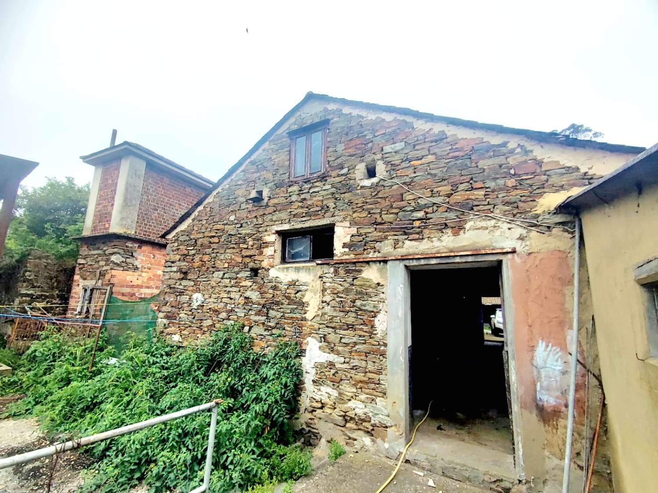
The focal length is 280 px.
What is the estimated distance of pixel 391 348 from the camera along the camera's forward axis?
4.29 metres

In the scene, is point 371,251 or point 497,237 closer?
point 497,237

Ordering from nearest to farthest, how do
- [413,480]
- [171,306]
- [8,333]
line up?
[413,480]
[171,306]
[8,333]

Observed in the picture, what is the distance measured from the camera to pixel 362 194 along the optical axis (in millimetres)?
5078

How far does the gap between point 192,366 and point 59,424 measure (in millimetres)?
2298

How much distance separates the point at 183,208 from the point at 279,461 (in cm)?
1037

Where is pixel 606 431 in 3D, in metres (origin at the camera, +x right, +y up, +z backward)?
(3.07, -2.05, -3.10)

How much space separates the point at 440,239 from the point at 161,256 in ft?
32.6

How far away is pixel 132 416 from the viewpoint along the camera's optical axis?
452 centimetres

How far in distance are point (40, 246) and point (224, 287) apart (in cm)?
1139

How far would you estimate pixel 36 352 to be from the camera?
7477mm

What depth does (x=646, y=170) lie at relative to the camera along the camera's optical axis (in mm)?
2322

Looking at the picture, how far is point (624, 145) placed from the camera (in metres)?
3.49

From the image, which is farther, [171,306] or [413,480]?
[171,306]

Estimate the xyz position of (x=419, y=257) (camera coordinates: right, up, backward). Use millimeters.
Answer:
(1400, -163, -4328)

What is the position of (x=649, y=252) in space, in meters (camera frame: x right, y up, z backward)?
(2.62, -0.05, -2.30)

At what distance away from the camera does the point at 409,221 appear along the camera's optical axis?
455 centimetres

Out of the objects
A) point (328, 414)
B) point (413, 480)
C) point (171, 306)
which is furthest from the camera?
point (171, 306)

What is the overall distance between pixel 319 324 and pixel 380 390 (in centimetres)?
143

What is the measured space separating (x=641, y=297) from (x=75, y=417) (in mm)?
8141

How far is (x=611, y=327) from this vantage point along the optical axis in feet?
9.33

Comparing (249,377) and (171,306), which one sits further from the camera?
(171,306)

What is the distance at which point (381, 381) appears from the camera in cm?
430
